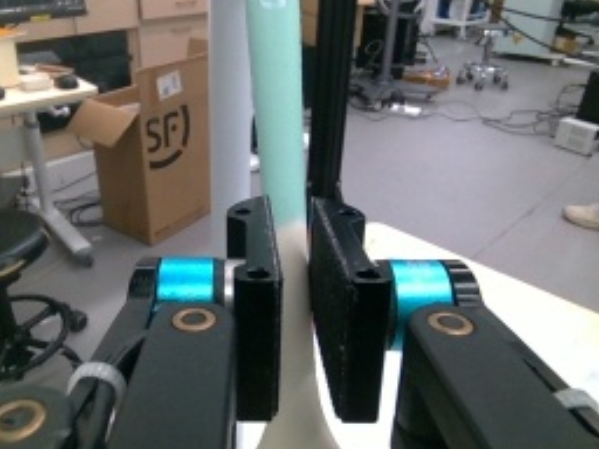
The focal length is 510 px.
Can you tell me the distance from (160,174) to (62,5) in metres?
0.67

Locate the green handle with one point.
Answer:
[277, 78]

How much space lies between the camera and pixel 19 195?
211.6 centimetres

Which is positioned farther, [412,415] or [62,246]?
[62,246]

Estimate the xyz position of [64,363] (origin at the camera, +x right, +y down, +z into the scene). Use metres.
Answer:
(-0.647, 0.383, 1.333)

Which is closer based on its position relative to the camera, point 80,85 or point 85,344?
point 85,344

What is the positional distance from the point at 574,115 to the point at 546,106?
0.74m

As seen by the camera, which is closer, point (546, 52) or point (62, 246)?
point (62, 246)

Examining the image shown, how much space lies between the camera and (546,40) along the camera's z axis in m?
5.20

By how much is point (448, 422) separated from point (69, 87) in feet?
5.47

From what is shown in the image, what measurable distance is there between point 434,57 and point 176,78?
346.5 cm

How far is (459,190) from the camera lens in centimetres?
259.8

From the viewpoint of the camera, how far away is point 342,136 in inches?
64.15

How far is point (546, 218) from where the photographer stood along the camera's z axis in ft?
7.82

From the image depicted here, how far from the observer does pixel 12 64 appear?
1.47m

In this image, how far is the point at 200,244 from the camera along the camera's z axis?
1966 mm

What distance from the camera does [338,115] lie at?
160.3cm

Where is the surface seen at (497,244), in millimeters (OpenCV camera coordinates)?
(793, 80, 2168)
